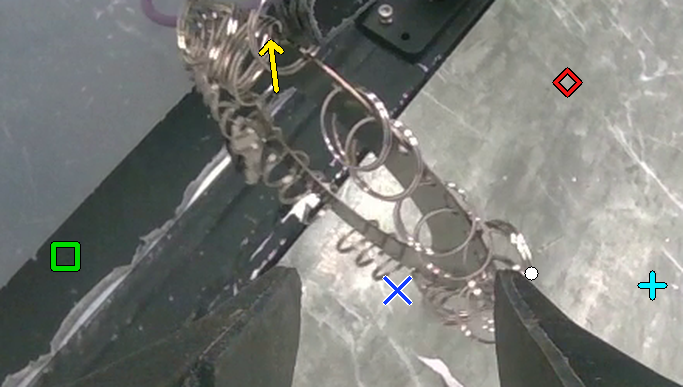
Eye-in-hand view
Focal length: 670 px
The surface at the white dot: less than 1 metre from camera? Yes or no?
Yes

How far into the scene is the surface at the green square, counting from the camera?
About 0.423 metres

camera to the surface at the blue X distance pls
About 0.402 metres

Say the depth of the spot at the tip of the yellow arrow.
About 0.172 metres

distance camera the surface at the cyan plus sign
About 0.390 metres

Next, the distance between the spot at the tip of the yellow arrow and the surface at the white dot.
About 0.277 metres

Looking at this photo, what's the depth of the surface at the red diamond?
About 0.446 metres

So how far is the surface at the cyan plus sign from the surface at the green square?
About 0.355 metres

